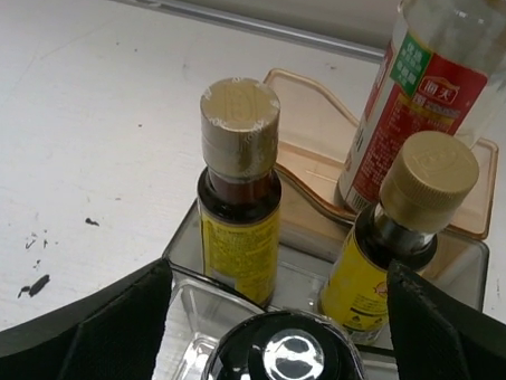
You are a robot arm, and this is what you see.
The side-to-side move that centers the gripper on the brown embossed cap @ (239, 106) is 1.3 cm to the left.
